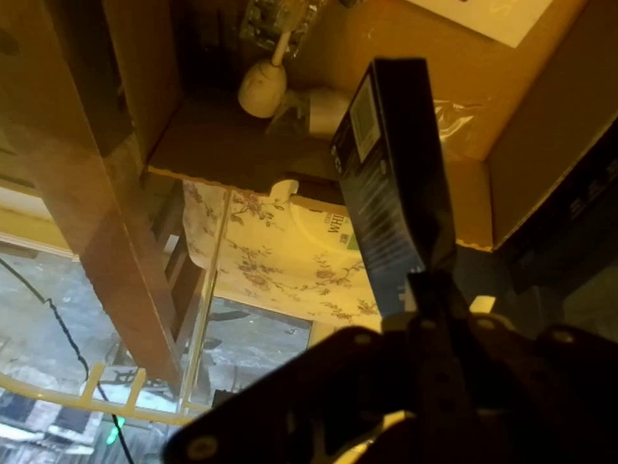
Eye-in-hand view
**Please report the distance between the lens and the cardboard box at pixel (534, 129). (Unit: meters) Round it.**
approx. 0.34 meters

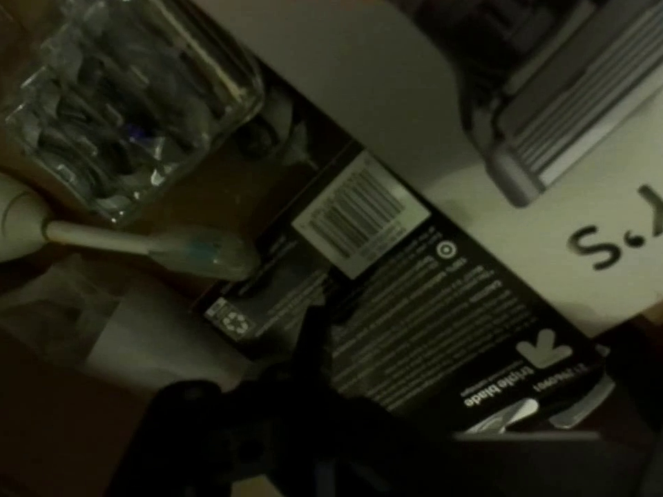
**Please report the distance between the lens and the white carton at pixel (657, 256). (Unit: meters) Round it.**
approx. 0.11 meters

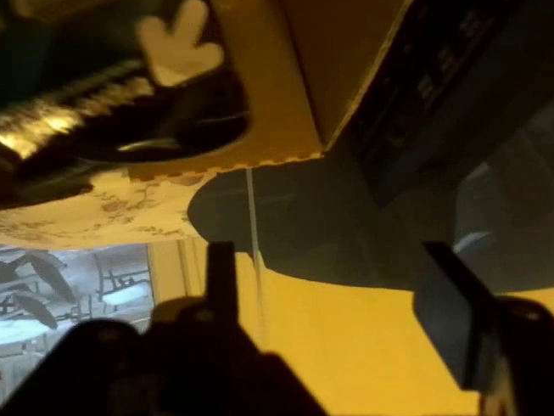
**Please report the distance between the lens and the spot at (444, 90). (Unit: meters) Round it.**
approx. 0.24 meters

